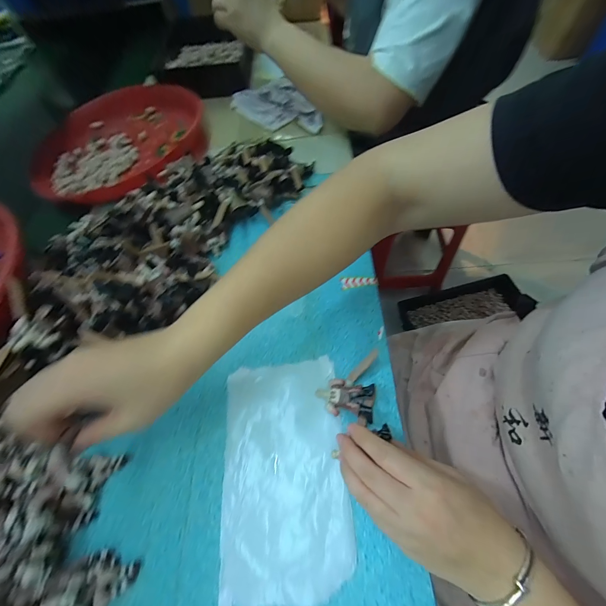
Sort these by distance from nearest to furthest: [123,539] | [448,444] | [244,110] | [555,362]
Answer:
[555,362], [123,539], [448,444], [244,110]

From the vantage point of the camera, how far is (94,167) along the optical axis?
1.543ft

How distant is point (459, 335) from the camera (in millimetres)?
433

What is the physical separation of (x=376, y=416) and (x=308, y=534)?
0.395ft

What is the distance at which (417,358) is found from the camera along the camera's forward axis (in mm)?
432

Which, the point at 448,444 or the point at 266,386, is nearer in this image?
the point at 266,386

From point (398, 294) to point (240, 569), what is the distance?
3.060ft

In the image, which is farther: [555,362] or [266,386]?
[266,386]

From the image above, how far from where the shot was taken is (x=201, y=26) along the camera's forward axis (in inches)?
24.46

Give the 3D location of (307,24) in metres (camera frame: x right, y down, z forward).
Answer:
(0.013, -0.717, 0.708)

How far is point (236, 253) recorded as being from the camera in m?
0.39

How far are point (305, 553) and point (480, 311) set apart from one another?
108.6cm

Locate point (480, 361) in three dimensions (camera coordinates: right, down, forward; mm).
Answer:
(234, 77, 363)

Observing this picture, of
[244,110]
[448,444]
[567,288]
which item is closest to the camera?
[448,444]

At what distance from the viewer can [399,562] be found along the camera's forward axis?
9.18 inches

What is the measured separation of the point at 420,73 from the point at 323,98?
14.3cm

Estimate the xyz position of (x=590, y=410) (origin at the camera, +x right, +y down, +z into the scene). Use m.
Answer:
(0.187, 0.070, 0.179)

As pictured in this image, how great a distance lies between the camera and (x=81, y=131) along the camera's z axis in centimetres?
56.1

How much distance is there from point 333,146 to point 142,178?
31.9cm

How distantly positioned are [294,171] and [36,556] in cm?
49.9

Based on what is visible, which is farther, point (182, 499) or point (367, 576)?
point (182, 499)

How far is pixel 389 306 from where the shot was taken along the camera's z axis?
3.438 feet

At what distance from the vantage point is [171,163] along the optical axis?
431mm
